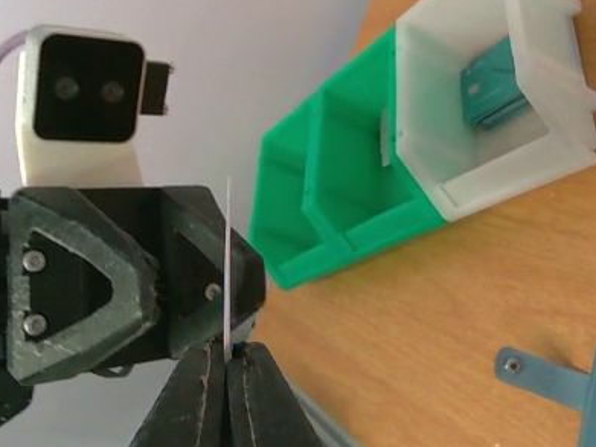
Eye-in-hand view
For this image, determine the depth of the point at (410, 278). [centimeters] Seen from the camera, the point at (410, 278) lies at a depth of 54.0 centimeters.
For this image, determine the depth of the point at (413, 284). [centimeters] Seen from the camera, the point at (413, 284) lies at a depth of 53.6 centimeters.
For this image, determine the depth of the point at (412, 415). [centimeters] Seen from the camera, the point at (412, 415) lies at a depth of 49.4 centimeters.
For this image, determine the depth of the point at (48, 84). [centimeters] Seen from the camera, the point at (48, 84) lies at a depth of 20.2 centimeters.
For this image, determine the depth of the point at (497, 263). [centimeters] Seen from the camera, the point at (497, 263) lies at a depth of 46.5 centimeters.
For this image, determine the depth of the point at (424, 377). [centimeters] Seen from the camera, the point at (424, 377) lies at a depth of 49.3 centimeters.
